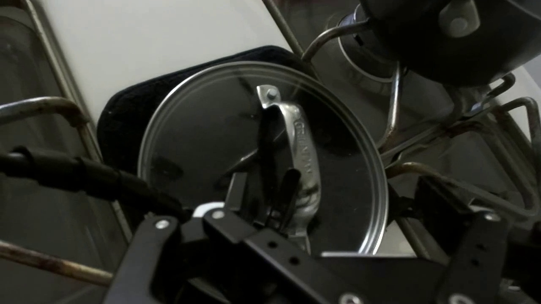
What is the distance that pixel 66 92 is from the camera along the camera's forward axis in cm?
19.2

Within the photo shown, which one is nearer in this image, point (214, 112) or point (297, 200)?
point (297, 200)

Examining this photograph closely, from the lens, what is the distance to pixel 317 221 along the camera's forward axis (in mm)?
204

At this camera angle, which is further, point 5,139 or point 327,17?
point 327,17

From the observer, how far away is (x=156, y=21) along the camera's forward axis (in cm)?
23.5

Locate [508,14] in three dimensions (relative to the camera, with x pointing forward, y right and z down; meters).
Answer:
(0.187, 0.142, -0.084)

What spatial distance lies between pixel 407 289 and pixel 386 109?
0.822 ft

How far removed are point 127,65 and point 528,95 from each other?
435mm

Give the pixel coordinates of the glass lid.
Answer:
(253,152)

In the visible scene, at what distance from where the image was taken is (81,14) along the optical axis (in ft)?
0.710

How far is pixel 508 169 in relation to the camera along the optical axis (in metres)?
0.265

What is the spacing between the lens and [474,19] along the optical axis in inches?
7.70

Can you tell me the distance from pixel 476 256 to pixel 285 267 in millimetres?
54

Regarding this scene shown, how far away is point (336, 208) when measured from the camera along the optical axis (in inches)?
8.42

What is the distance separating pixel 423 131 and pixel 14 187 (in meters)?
0.313

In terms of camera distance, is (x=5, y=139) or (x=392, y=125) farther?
(x=392, y=125)

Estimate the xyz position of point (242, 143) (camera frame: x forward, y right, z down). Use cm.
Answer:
(21.1, -2.1, -0.7)

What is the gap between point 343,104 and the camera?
24.6 centimetres
